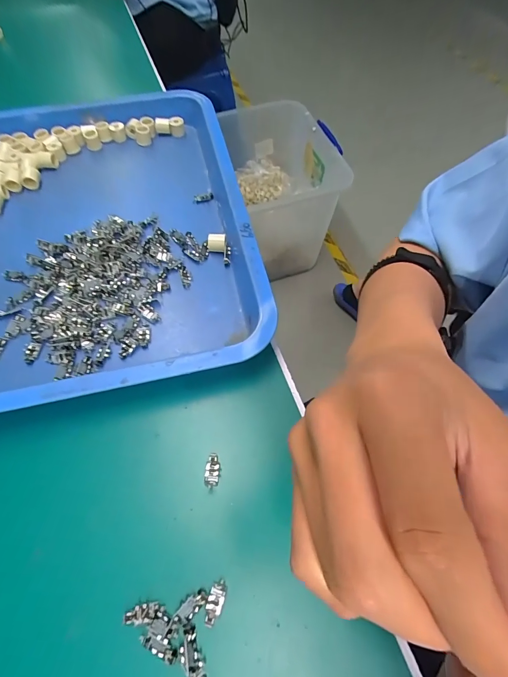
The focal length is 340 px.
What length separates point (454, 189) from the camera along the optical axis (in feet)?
1.022

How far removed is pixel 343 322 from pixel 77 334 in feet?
3.253

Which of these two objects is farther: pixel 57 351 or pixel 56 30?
pixel 56 30

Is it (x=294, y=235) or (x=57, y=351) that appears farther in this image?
(x=294, y=235)

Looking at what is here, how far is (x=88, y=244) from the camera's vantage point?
369mm

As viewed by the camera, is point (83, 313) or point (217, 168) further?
point (217, 168)

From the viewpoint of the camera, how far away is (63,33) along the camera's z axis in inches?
30.69

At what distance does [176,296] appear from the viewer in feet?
1.177

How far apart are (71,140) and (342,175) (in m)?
0.886

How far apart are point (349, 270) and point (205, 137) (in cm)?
98.4

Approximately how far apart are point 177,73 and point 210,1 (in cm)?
22.5

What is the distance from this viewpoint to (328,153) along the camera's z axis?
110.0cm

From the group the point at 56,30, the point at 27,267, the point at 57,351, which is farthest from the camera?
the point at 56,30

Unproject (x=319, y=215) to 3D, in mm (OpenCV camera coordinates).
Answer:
(193, -361, 1005)

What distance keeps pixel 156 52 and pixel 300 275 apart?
0.881 meters

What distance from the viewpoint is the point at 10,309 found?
345mm

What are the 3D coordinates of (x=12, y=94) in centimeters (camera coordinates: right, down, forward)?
(-51.1, -51.8, 72.7)

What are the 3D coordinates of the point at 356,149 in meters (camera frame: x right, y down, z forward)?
(0.316, -0.581, 1.055)

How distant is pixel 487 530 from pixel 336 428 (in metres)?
0.052

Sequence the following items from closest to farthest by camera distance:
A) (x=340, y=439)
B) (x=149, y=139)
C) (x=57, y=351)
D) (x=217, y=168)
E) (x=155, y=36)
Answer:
(x=340, y=439) < (x=57, y=351) < (x=217, y=168) < (x=149, y=139) < (x=155, y=36)

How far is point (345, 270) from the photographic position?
1.356 m

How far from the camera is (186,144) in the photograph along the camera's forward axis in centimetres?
50.2

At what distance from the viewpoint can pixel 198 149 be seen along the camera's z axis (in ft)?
1.593
